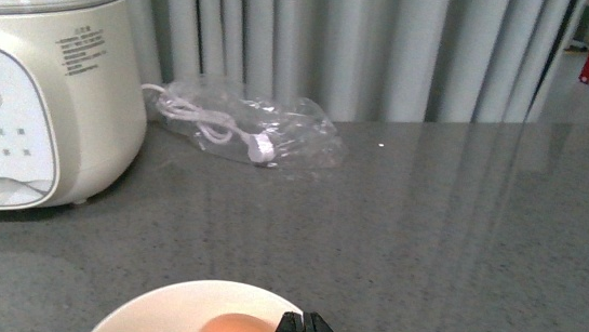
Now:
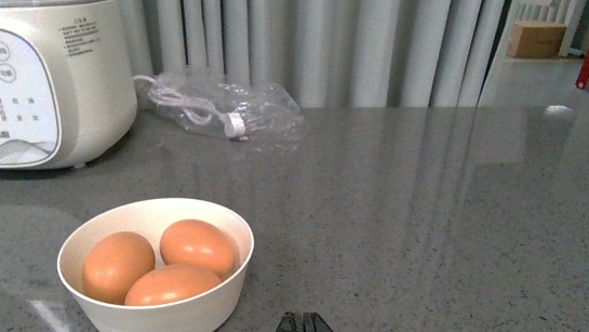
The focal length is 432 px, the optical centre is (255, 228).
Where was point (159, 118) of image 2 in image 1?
[170, 134]
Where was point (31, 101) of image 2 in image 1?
[21, 131]
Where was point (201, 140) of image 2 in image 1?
[221, 163]
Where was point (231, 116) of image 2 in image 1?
[258, 138]
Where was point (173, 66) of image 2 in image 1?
[186, 73]
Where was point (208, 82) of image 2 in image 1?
[228, 96]
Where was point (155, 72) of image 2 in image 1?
[164, 80]
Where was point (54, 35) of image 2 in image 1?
[50, 50]
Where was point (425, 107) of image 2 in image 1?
[467, 123]
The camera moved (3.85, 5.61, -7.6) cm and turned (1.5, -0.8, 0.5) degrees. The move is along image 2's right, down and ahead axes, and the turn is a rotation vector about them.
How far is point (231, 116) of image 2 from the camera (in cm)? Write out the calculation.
In image 1: (258, 138)
Lens distortion: small
Without the rotation = (258, 138) rotated by (-1.5, 0.8, -0.5) degrees = (263, 150)
Disparity in y = 150 − 116 = 34 px
Pixels from centre = 150 − 228 = -78 px
Depth = (focal length × move down − pixels from centre × move ahead) / disparity = (432 × 5.61 − (-78) × (-7.6)) / 34 = (2423.52 − 592.8) / 34 = 1830.72 / 34 = 53.8 cm
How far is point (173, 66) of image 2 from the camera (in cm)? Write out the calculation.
In image 1: (186, 73)
Lens distortion: small
Without the rotation = (186, 73) rotated by (-1.5, 0.8, -0.5) degrees = (191, 87)
Disparity in y = 87 − 66 = 21 px
Pixels from centre = 87 − 228 = -141 px
Depth = (focal length × move down − pixels from centre × move ahead) / disparity = (432 × 5.61 − (-141) × (-7.6)) / 21 = (2423.52 − 1071.6) / 21 = 1351.92 / 21 = 64.4 cm
